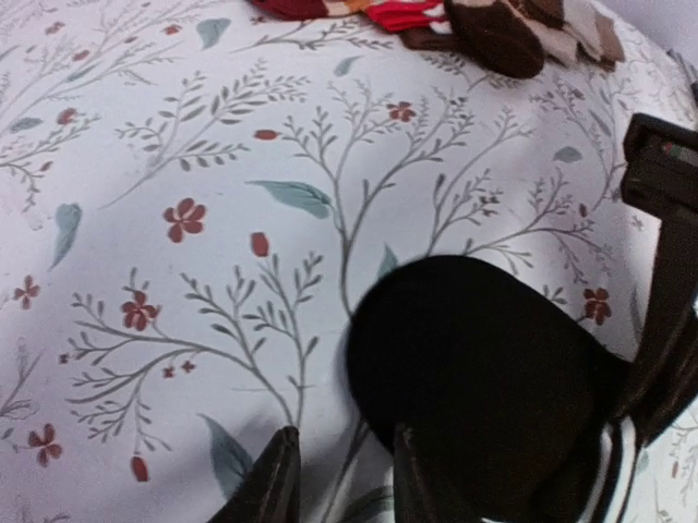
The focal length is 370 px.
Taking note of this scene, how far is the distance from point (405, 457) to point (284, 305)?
5.9cm

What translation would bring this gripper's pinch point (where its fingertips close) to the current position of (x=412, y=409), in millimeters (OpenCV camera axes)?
(20, -6, 10)

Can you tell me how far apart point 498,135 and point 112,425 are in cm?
19.7

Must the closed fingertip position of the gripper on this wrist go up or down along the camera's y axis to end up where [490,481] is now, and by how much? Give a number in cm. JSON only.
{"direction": "down", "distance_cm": 1.9}

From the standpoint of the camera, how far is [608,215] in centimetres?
15.7

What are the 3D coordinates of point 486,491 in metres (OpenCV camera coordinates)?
(0.044, 0.074, 0.095)

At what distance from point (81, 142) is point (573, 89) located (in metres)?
0.28

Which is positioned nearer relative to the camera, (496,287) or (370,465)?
(370,465)

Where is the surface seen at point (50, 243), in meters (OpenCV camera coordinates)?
(-0.111, -0.005, 0.110)

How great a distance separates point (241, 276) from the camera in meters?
0.12

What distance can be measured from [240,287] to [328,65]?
0.388ft

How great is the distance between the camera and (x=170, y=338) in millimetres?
105

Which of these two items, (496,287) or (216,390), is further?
(496,287)

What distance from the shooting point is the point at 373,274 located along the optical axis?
124 mm

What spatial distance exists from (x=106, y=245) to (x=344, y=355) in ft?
0.30

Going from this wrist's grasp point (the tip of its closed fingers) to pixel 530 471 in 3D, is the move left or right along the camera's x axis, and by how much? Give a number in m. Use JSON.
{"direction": "right", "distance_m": 0.060}

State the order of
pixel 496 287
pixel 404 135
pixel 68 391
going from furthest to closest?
pixel 404 135
pixel 496 287
pixel 68 391

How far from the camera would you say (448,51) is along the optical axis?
189 mm

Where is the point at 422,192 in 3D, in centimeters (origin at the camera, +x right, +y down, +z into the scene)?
(3.0, -2.5, 14.2)

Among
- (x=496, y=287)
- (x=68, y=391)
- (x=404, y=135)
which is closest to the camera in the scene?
(x=68, y=391)

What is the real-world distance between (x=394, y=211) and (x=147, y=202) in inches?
3.61

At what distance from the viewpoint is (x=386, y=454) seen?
10.1cm

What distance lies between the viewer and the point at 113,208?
0.393 feet

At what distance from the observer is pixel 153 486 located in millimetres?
86

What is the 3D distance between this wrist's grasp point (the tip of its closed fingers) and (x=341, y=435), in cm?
0.8

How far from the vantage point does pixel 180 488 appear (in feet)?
0.28

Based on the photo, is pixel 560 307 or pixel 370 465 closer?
pixel 370 465
